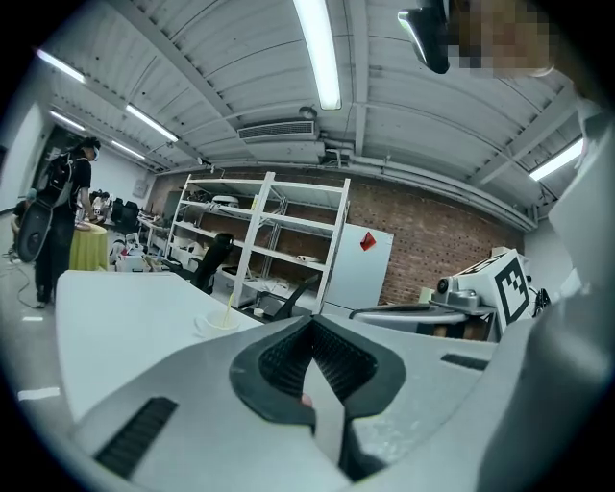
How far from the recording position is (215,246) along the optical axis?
132.1cm

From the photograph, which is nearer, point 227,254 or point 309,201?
point 227,254

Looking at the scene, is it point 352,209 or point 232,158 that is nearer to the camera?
point 352,209

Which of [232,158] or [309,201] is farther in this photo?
[232,158]

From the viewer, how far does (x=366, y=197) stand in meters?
2.106

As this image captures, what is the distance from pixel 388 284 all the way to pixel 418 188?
1.587 metres

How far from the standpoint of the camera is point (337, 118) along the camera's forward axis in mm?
1570

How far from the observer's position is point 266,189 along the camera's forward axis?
1762 mm

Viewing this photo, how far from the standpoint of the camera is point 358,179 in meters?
2.167

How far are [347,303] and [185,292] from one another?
1347 millimetres

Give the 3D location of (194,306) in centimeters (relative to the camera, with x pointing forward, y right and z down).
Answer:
(49.7, -48.2, 25.9)

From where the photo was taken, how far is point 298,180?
7.938ft

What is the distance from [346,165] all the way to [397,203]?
97.4 centimetres

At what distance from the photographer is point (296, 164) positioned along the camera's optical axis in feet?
7.515

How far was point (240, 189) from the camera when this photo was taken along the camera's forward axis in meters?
2.283

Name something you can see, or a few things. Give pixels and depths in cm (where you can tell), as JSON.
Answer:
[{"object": "white panelled ceiling", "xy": [221, 87]}, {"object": "tall white open shelving rack", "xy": [274, 226], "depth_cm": 229.2}, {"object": "red brick wall", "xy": [438, 241], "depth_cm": 175.9}]

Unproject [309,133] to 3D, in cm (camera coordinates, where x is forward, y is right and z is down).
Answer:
(163.5, 1.5, -146.9)

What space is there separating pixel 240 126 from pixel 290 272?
2.607 metres
